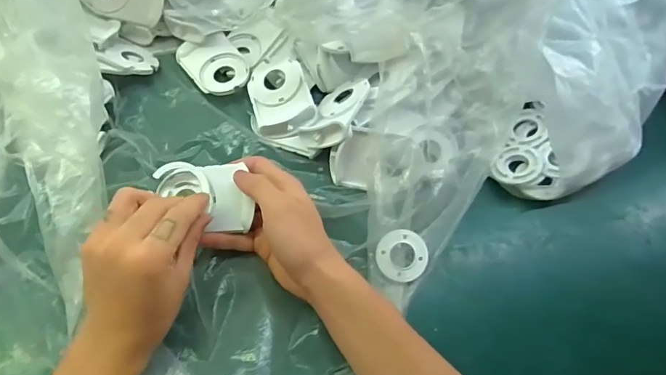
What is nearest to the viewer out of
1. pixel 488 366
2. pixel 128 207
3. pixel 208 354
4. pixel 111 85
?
pixel 128 207

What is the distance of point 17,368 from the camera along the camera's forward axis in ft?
1.059

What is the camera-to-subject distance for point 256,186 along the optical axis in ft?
1.131

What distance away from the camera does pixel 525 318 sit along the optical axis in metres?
0.413

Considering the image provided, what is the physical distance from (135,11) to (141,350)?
0.360m

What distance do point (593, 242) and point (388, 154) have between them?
0.689ft

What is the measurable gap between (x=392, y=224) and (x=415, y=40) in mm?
167

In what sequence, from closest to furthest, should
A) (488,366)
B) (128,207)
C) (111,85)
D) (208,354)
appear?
(128,207) → (208,354) → (488,366) → (111,85)

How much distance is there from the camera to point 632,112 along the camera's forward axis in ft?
1.480

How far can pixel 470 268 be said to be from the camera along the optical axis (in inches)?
16.52

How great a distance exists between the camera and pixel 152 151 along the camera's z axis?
413 mm

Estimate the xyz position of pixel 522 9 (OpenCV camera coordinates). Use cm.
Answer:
(17.0, -16.0, 44.8)

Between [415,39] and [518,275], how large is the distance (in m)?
0.232

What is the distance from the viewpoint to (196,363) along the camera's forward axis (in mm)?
338

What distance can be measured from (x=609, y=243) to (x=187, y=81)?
0.441m

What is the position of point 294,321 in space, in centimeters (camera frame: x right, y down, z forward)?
(-3.3, 11.2, 36.5)

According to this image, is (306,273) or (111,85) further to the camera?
(111,85)

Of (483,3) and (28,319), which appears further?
(483,3)

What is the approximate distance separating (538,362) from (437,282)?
10.8cm

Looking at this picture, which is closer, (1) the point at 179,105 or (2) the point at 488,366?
(2) the point at 488,366

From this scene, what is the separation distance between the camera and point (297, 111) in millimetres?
436

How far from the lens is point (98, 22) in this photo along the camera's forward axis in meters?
0.462

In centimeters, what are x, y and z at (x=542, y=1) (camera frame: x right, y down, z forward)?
(18.1, -16.2, 43.3)
